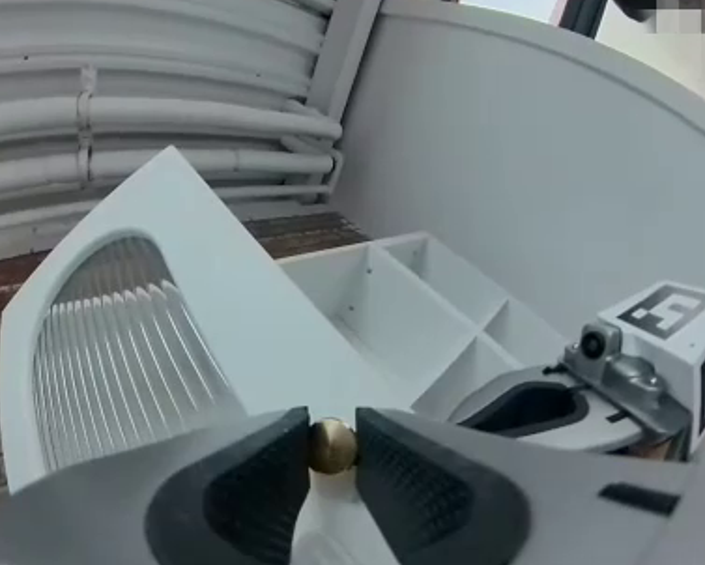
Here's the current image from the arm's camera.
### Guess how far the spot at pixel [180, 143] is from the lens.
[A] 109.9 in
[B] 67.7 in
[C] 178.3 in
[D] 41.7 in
D

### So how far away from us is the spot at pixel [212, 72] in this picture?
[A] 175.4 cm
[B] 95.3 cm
B

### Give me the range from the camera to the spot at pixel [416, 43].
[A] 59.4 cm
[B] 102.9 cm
B

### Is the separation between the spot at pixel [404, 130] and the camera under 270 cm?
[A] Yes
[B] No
A

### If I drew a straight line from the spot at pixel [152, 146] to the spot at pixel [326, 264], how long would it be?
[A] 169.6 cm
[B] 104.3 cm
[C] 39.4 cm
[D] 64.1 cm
B

